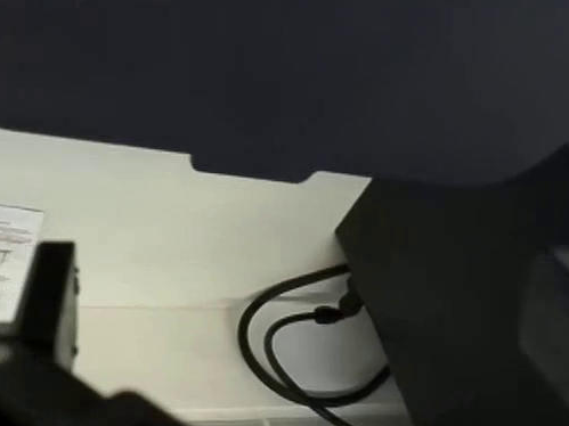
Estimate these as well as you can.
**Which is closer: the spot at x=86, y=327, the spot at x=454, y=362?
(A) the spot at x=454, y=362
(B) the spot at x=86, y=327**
A

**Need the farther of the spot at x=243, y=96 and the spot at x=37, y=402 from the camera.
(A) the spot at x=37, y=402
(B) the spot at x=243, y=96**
B

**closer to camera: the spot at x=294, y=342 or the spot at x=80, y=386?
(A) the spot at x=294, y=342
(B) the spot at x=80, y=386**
B

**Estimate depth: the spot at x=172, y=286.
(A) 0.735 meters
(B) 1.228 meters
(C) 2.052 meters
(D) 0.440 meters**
A

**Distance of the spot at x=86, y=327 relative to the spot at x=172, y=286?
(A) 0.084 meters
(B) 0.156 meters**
A

